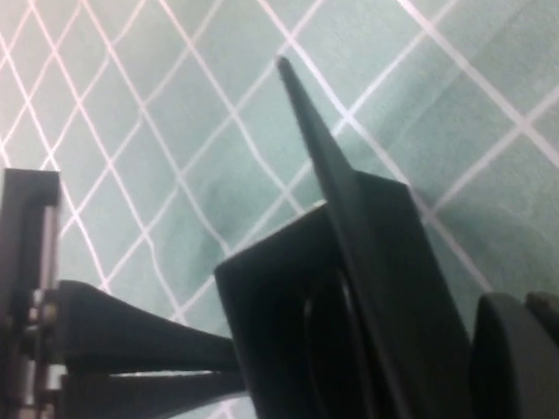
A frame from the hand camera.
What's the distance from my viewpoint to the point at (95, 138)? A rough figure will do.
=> 0.34 metres
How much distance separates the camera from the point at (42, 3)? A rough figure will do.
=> 0.38 metres
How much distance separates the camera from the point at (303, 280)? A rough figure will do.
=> 0.20 metres
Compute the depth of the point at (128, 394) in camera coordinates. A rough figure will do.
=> 0.20 metres
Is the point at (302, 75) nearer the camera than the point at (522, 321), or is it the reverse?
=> the point at (522, 321)
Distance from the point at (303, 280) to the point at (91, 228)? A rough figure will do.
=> 0.17 metres
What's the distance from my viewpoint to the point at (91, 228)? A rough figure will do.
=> 0.33 metres
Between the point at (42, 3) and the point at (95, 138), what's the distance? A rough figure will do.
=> 0.11 metres
